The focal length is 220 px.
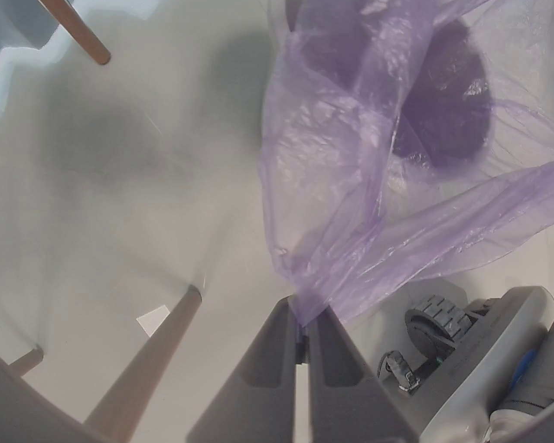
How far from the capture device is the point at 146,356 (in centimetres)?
15.2

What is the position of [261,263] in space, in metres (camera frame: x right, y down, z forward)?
(-0.024, 0.065, 0.354)

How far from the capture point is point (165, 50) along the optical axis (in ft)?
0.990

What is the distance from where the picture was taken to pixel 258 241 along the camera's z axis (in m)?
0.351

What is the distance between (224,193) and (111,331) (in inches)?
12.27

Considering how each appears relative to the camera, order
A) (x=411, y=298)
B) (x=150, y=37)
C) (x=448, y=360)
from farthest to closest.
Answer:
(x=411, y=298) → (x=150, y=37) → (x=448, y=360)

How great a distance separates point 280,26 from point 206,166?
0.864ft

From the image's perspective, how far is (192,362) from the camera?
348mm

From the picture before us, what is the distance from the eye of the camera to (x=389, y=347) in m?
0.406

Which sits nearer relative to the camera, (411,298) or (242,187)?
(242,187)

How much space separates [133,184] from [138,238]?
0.084m

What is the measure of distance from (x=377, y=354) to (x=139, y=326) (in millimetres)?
437

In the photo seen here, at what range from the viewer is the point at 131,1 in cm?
27.2

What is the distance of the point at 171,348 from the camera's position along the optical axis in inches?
7.43

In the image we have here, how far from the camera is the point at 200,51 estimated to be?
0.312 m

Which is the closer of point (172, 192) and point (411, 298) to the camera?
point (172, 192)

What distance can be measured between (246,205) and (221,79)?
0.709 ft

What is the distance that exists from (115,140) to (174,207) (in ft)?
0.495

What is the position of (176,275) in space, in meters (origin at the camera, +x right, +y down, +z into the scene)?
(-0.155, 0.086, 0.336)

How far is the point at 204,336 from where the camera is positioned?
34.8 cm

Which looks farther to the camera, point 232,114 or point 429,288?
point 429,288

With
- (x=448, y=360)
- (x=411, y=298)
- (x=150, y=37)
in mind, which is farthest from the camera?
(x=411, y=298)

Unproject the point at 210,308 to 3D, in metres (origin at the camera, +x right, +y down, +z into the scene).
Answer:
(-0.106, 0.139, 0.346)
